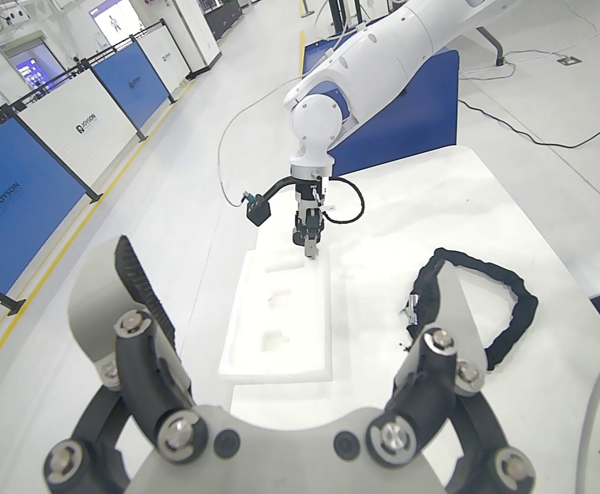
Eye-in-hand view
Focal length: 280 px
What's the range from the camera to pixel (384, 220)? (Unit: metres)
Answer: ~0.67 m.
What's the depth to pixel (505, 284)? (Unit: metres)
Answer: ~0.47 m.
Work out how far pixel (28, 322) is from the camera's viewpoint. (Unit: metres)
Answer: ~1.98 m.
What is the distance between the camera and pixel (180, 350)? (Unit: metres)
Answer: ~1.37 m.
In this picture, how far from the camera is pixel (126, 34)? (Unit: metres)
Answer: ~5.29 m.
